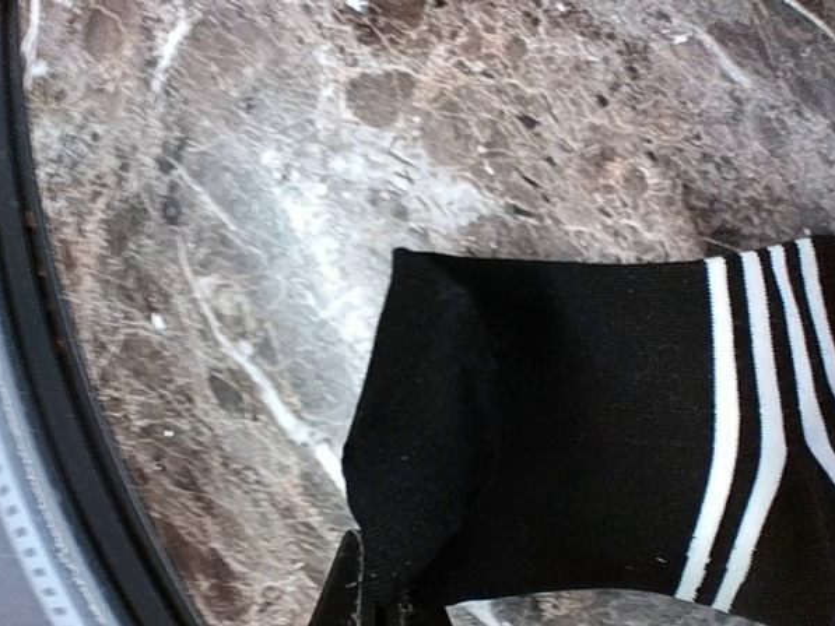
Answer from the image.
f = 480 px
The sideways correction needed to align the end effector with the sock is 4 cm right.
In the camera picture, the vertical way to aim at the sock is up.
